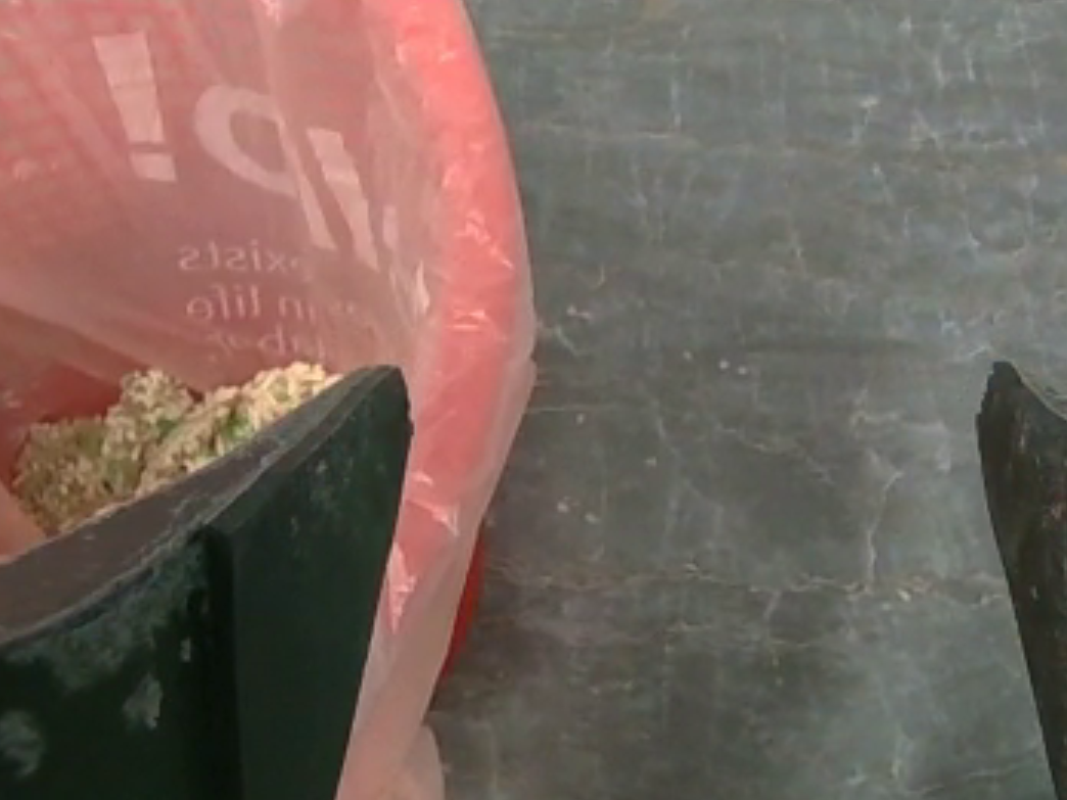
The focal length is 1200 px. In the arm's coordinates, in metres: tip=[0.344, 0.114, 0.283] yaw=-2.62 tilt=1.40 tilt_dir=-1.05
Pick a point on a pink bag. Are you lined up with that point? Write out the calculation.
Pink bag: at (102, 93)
Going straight down, the gripper lands at: (687, 726)
Offset right in the image ≈ -0.149 m
Offset up in the image ≈ 0.130 m
Image right, in the arm's axes = (cos(yaw), sin(yaw)) = (cos(-2.62), sin(-2.62)) = (-0.867, -0.498)
Image up, in the arm's axes = (-sin(yaw), cos(yaw)) = (0.498, -0.867)
Move = offset right × image right + offset up × image up = -0.149 × (-0.867, -0.498) + 0.130 × (0.498, -0.867) = (0.194, -0.039) m
New position = tip + move = (0.344, 0.114) + (0.194, -0.039) = (0.538, 0.075) m
Length of the move = √(0.194² + (-0.039)²) = 0.198 m
Lined up (within 0.02 m)? 0.198 ≥ 0.02, so no
